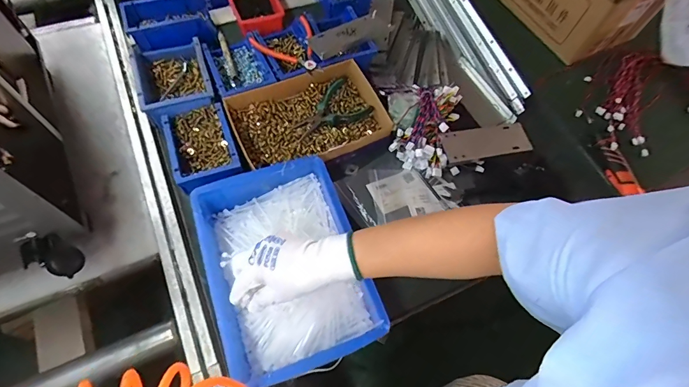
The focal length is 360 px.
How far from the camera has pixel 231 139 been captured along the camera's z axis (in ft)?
1.978

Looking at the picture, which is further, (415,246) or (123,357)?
(123,357)

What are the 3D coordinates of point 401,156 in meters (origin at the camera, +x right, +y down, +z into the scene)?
(0.107, -0.068, 0.672)

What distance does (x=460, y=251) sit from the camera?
38.1 centimetres

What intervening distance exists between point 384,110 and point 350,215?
0.657ft

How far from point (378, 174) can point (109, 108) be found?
55.0 cm

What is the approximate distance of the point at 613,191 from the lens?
68.8cm

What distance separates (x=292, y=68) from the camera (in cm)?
74.2

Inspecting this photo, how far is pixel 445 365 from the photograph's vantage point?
3.784 ft

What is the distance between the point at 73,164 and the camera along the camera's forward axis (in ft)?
2.186

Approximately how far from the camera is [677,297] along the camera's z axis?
0.174 metres

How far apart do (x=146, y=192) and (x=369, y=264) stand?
0.465 metres

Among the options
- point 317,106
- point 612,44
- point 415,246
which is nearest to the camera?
point 415,246

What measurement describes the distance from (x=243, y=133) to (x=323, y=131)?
0.146 metres

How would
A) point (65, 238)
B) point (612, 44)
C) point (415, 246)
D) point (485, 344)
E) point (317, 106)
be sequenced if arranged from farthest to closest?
point (485, 344)
point (612, 44)
point (317, 106)
point (65, 238)
point (415, 246)

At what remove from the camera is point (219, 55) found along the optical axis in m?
0.747

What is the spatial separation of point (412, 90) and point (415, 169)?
161 mm

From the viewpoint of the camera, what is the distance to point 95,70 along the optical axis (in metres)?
0.786

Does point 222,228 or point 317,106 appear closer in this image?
point 222,228

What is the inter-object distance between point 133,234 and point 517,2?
108.5 cm

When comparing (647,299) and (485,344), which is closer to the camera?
(647,299)

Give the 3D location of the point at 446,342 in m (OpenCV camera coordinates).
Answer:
(0.334, 0.488, 1.158)

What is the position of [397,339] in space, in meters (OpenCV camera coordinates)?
(0.176, 0.488, 1.182)
